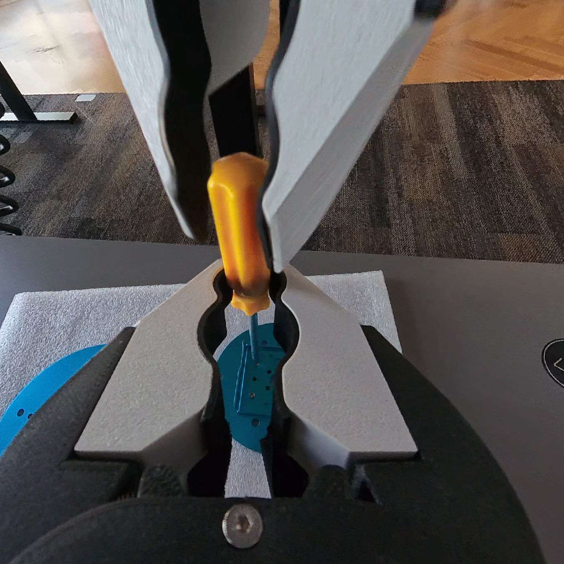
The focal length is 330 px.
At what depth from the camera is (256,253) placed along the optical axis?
0.10 m

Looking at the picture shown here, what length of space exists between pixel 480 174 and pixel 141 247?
1452mm

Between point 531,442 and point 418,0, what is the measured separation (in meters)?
0.21

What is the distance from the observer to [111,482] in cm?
5.6

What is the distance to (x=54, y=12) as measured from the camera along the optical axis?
105.42 inches

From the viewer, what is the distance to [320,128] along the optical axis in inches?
2.62

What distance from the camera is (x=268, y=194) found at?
0.256ft

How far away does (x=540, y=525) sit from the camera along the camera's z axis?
16.4 cm

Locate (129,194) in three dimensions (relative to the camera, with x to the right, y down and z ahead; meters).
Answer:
(-0.654, -0.369, 1.372)

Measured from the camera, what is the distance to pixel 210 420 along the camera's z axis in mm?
69

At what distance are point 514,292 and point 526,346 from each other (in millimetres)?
39

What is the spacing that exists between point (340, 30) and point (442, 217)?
1.33 meters

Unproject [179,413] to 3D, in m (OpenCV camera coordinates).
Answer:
(-0.022, 0.028, 0.068)

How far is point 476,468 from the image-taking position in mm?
63

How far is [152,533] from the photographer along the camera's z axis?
46 millimetres

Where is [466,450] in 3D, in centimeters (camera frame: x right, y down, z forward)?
(3.5, 3.2, 6.7)
